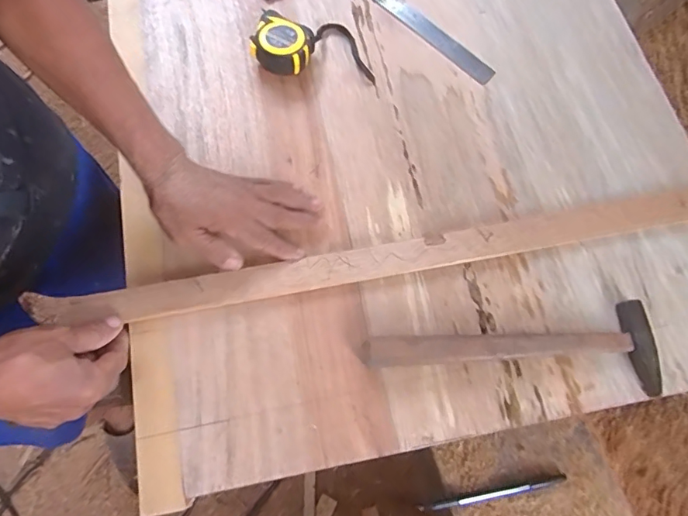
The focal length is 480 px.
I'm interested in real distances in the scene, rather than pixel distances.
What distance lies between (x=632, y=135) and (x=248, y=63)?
18.34 inches

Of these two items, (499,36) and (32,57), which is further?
(499,36)

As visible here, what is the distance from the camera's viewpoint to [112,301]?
1.546 feet

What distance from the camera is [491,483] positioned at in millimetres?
492

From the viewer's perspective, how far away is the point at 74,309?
0.459 meters

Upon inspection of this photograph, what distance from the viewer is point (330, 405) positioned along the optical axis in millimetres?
461

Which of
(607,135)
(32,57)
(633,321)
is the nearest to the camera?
(32,57)

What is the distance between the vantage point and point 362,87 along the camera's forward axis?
23.01 inches

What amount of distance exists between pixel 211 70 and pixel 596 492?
628 mm

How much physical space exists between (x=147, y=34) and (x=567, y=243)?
0.558 m

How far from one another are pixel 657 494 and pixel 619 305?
593mm

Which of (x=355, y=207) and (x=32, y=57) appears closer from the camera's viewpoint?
(x=32, y=57)

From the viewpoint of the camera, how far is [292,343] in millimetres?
478

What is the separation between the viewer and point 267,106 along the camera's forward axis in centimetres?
56.7

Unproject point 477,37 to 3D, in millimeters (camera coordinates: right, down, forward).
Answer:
(166, -278, 608)

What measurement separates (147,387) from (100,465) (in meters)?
0.726

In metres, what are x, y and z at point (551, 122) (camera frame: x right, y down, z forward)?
(0.241, -0.159, 0.570)

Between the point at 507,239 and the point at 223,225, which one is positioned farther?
the point at 507,239

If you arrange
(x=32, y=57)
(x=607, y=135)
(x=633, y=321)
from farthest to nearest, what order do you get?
(x=607, y=135), (x=633, y=321), (x=32, y=57)

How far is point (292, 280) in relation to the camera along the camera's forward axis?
0.489 metres

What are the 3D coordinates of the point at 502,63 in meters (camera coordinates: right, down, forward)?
(0.193, -0.239, 0.595)

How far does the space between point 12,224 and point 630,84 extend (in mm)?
707

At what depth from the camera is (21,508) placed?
1008mm
